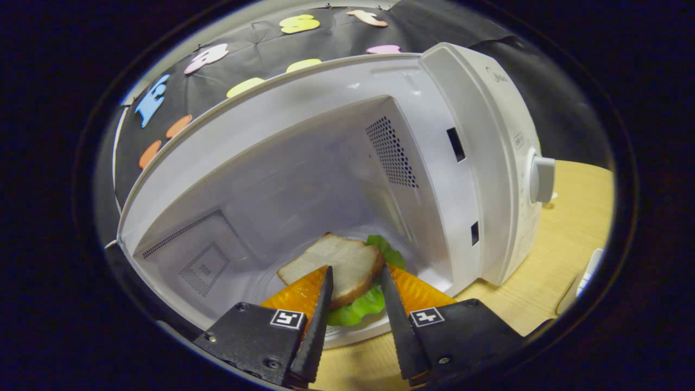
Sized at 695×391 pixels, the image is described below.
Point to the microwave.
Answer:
(488, 163)

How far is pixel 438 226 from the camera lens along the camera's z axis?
108mm

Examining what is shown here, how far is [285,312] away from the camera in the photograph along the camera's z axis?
2.41 inches

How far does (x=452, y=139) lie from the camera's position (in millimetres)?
87

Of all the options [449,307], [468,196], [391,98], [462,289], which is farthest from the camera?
[462,289]

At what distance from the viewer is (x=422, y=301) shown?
0.074 m

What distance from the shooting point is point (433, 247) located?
0.128m

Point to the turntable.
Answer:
(358, 331)

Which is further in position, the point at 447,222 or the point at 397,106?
the point at 447,222

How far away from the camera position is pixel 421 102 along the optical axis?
0.079 m

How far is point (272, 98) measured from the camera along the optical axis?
0.070m

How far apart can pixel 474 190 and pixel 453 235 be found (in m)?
0.040

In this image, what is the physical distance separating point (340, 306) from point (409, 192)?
0.111m

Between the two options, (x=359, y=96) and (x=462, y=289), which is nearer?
(x=359, y=96)

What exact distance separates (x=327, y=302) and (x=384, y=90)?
5.67 inches

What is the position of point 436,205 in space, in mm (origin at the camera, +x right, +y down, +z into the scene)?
(55, 5, 99)

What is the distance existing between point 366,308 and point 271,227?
1.020 ft

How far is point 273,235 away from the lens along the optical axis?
14.19 inches

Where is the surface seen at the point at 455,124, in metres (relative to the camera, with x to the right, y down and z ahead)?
(0.067, -0.053, 0.084)
